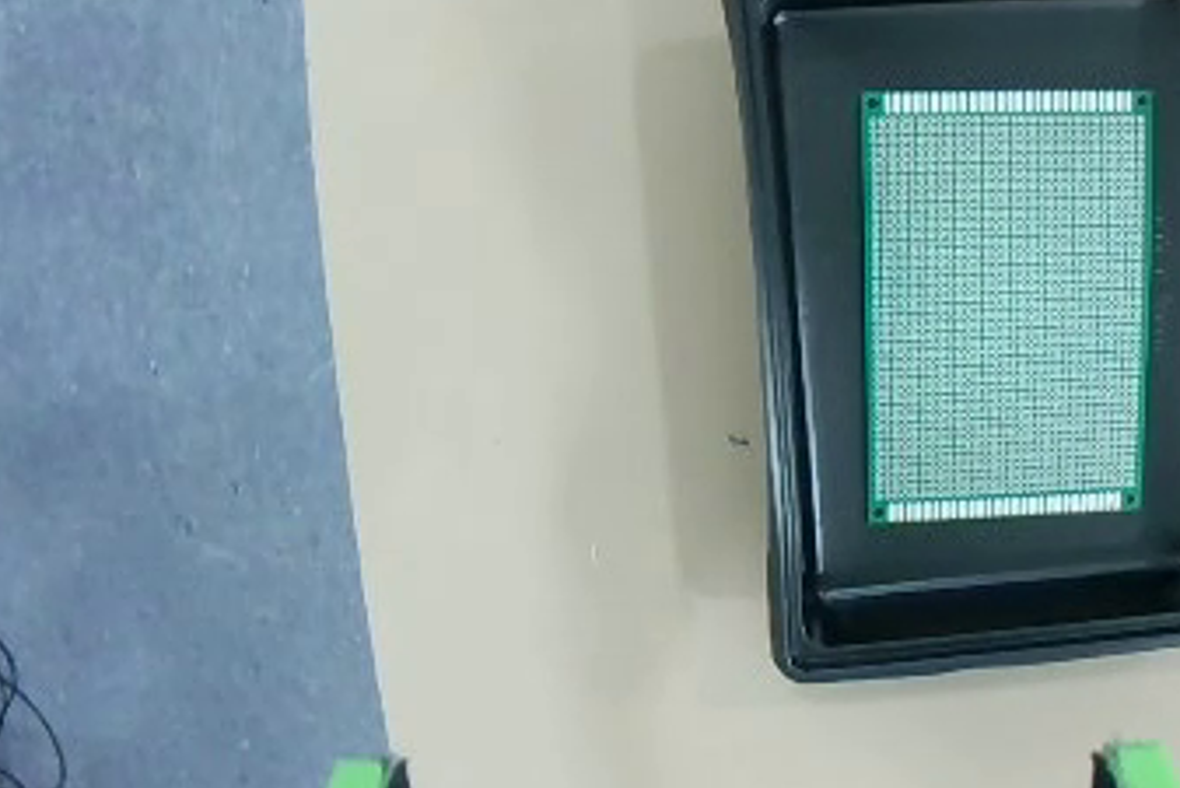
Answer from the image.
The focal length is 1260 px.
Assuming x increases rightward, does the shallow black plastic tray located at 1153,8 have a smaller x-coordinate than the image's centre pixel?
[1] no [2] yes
[1] no
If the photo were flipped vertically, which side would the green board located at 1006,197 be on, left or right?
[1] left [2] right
[2] right
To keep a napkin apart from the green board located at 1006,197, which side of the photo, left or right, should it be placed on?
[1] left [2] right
[1] left
